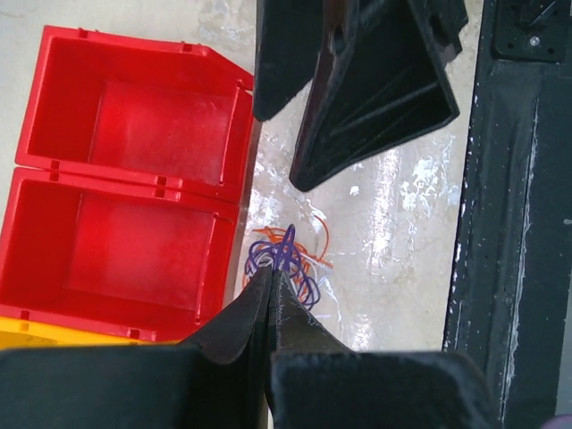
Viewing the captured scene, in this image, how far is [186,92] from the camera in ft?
1.18

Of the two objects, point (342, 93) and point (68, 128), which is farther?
point (68, 128)

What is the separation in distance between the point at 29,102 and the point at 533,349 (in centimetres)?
50.4

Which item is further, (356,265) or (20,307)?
(356,265)

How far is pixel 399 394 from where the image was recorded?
0.03 m

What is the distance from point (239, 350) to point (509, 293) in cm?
35.9

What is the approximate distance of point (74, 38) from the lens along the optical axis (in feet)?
0.94

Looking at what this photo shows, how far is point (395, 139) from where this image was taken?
0.16m

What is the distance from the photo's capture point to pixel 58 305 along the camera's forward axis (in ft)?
0.96

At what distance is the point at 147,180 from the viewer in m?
0.28

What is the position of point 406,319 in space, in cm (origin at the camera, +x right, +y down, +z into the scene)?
(11.4, 10.2, 34.5)

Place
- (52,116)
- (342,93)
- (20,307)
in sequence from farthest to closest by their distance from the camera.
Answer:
(52,116) > (20,307) > (342,93)

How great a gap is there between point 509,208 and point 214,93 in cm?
31.9

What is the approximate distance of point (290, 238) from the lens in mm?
351

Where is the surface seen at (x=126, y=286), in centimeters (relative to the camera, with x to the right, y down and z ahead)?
(-16.6, 6.9, 34.8)

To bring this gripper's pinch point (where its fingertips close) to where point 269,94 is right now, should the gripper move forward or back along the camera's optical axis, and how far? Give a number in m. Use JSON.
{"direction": "forward", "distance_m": 0.059}

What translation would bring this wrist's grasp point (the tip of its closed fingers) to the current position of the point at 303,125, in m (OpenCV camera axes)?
(0.013, -0.065, 0.007)

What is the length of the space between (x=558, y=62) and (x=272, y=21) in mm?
334

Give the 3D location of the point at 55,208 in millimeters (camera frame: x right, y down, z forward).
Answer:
(-218, -8, 318)

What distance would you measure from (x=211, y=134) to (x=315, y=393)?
35.1cm

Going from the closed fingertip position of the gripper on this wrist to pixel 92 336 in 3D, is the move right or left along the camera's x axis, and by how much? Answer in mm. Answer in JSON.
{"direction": "left", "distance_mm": 148}

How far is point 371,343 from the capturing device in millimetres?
344

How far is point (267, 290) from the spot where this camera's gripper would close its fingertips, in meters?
0.03

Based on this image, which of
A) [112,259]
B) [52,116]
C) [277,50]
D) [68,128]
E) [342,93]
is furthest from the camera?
[112,259]

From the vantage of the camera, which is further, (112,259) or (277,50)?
(112,259)

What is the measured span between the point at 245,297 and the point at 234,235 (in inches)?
8.66

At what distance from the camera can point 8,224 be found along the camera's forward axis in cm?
27.7
